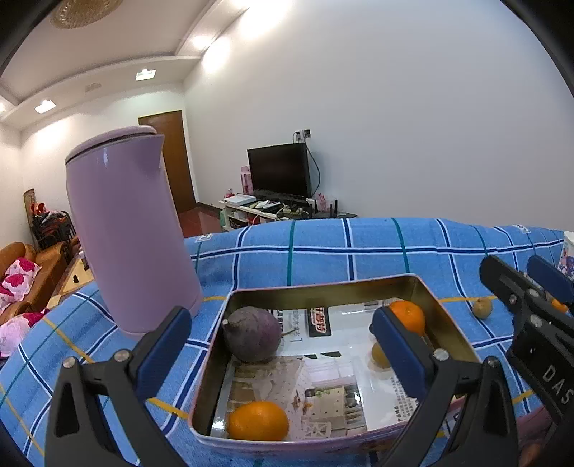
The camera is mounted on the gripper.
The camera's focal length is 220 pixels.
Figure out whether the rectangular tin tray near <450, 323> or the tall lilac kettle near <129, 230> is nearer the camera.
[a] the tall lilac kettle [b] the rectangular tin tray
b
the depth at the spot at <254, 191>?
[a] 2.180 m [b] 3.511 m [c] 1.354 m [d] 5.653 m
a
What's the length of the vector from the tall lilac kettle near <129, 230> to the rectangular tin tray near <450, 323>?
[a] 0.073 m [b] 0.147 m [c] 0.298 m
c
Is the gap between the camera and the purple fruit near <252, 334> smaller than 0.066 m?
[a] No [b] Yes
a
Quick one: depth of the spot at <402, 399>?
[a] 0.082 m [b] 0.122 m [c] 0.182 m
b
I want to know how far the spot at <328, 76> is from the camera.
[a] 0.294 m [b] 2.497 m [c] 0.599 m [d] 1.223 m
d
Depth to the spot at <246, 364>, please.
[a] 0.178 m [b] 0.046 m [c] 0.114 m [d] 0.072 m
a
